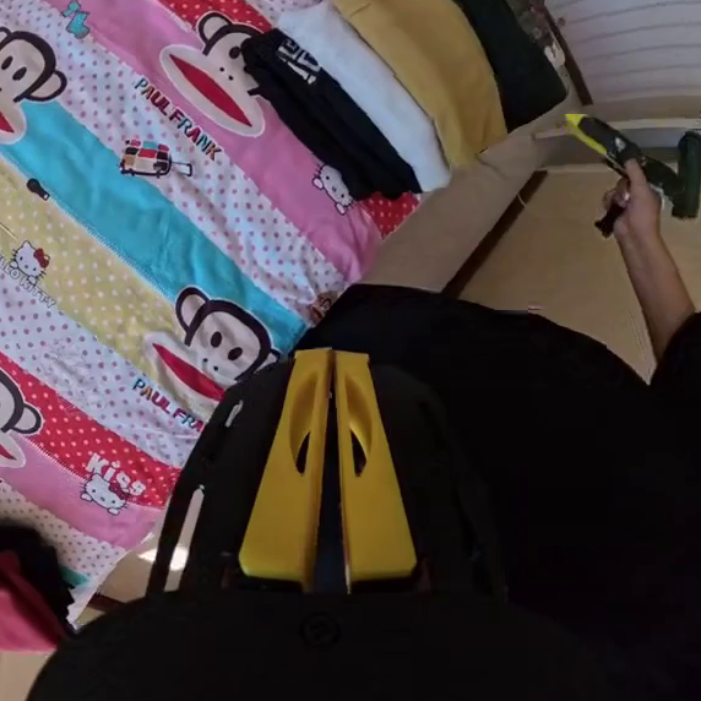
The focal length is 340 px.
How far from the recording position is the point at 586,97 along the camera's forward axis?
1.328 meters

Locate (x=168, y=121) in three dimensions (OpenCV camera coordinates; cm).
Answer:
(-22.1, -28.3, 33.3)

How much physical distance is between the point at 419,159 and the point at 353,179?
0.314ft

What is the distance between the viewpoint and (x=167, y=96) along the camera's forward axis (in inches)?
12.65

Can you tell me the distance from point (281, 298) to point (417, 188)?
0.238m

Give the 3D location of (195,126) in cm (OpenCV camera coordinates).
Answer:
(-19.0, -28.0, 35.1)

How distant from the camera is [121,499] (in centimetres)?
40.6

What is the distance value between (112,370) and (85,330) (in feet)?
0.202

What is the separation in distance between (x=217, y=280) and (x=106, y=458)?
0.290 metres

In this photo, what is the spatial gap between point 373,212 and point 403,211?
0.060 meters

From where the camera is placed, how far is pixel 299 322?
47.0 cm

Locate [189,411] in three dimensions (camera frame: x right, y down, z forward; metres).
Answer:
(-0.215, 0.080, 0.425)

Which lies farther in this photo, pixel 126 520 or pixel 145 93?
pixel 126 520

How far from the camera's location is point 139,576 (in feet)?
3.164

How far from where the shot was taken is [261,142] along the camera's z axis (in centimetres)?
39.0

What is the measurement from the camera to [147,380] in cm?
39.3

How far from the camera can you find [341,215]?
17.94 inches

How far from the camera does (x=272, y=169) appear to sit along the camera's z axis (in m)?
0.405

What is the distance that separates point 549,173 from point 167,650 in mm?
1836
